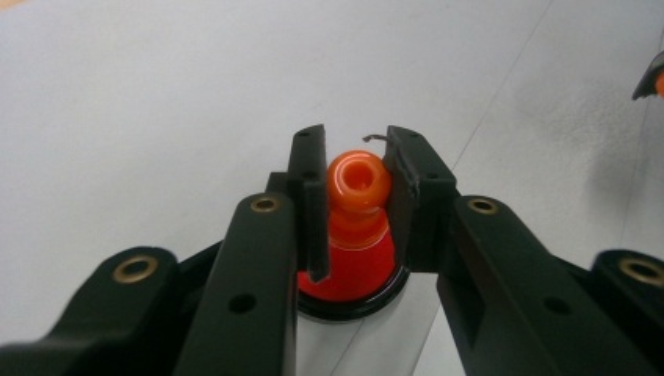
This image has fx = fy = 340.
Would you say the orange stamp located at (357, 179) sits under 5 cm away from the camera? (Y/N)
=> N
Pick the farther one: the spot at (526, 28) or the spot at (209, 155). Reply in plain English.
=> From the camera's viewpoint, the farther of the spot at (526, 28) and the spot at (209, 155) is the spot at (526, 28).
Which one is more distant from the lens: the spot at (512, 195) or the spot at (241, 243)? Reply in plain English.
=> Given the spot at (512, 195) and the spot at (241, 243), the farther one from the lens is the spot at (512, 195).
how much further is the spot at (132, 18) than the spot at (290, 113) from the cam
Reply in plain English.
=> The spot at (132, 18) is more remote from the camera than the spot at (290, 113) by 3.1 cm.
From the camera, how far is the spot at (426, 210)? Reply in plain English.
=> The spot at (426, 210) is at a depth of 8.1 cm.
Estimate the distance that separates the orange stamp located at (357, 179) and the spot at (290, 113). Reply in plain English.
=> The orange stamp located at (357, 179) and the spot at (290, 113) sit about 10.8 cm from each other.
